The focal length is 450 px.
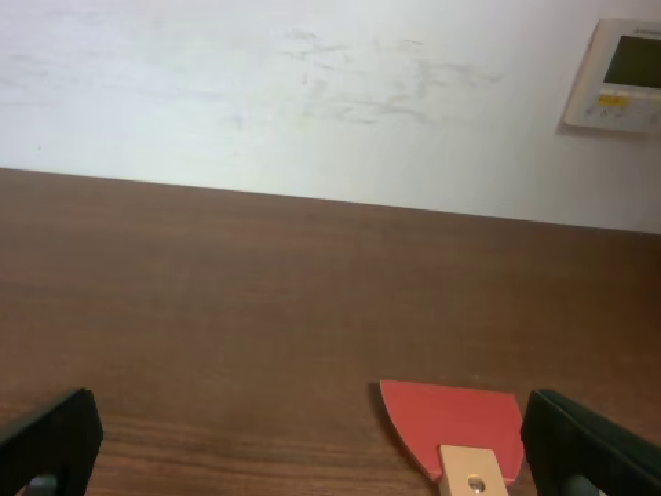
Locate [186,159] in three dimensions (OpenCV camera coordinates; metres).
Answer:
(-0.199, -0.123, 0.607)

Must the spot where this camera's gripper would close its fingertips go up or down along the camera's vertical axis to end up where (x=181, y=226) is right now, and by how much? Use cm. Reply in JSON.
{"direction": "up", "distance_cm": 5.9}

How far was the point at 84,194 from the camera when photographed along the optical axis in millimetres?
554

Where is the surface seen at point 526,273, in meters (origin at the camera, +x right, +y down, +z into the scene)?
(0.226, 0.029, 0.526)

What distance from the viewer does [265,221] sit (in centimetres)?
55.2

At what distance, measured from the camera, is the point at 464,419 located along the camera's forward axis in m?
0.304

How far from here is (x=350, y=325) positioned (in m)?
0.396

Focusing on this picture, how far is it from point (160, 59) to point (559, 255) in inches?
22.10

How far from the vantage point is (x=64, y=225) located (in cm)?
48.2

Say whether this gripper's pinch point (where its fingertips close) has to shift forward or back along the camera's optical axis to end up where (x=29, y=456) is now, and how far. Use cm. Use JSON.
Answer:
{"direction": "back", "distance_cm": 2.5}

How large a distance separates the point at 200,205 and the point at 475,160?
0.379 meters

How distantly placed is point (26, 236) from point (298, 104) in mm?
353

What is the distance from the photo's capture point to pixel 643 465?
2.53 inches

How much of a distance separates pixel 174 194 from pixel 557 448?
0.574 metres

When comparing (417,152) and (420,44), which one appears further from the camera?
(417,152)

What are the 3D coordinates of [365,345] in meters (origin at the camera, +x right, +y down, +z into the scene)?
(0.029, 0.081, 0.377)

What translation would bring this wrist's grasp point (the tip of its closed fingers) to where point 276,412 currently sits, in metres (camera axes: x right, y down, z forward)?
(-0.032, 0.078, 0.209)

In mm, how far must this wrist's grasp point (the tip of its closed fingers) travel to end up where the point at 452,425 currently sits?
235

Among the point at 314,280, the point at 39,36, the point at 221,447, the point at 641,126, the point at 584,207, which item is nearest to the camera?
the point at 221,447

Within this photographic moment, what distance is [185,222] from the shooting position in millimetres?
525

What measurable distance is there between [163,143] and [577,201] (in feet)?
1.949

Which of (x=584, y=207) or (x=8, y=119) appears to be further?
(x=584, y=207)

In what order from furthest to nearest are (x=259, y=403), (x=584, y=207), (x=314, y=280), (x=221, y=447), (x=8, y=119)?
(x=584, y=207), (x=8, y=119), (x=314, y=280), (x=259, y=403), (x=221, y=447)

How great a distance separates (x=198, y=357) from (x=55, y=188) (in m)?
0.375

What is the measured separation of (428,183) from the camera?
64.0cm

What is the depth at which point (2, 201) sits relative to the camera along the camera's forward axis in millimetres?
510

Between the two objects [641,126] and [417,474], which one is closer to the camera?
[417,474]
